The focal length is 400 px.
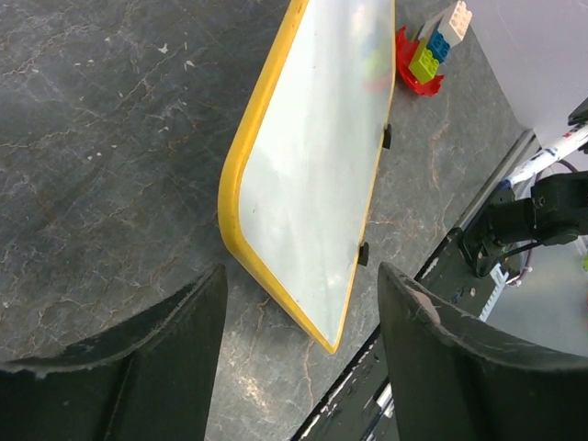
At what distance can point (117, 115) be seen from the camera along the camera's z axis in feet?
1.056

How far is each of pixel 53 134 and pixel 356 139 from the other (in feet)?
0.744

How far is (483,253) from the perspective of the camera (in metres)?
0.569

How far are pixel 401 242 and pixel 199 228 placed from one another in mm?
259

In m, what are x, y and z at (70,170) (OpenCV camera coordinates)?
(-0.164, -0.037, 0.295)

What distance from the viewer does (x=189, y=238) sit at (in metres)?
0.336

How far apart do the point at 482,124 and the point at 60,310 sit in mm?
666

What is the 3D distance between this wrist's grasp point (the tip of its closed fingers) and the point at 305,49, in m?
0.100

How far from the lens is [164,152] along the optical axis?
1.109ft

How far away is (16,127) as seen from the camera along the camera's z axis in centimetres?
28.1

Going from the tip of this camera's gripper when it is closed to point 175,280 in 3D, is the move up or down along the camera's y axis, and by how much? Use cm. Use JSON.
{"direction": "down", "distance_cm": 2.9}

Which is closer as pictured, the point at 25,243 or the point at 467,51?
the point at 25,243

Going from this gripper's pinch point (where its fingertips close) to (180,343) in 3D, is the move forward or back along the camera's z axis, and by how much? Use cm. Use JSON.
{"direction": "back", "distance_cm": 5.9}

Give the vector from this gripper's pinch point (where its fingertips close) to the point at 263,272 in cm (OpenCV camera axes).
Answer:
(-1.6, 0.3, 2.4)

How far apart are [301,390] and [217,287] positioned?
28.0 centimetres

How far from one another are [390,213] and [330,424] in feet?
0.810

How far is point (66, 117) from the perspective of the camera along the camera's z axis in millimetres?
301

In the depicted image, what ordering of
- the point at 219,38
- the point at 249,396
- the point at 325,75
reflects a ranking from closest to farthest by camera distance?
the point at 325,75, the point at 249,396, the point at 219,38

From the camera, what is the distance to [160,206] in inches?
12.89

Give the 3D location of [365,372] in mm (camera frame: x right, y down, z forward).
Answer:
(75, 160, 416)

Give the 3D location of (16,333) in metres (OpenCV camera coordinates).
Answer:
(-0.179, 0.073, 0.259)

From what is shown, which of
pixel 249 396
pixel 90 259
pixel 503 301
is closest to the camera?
pixel 90 259

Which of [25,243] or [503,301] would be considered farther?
[503,301]

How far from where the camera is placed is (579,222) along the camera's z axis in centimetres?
48.0

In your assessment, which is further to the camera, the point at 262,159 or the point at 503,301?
the point at 503,301

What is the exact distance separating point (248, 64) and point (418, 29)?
336mm

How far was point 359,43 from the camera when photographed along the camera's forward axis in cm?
27.6
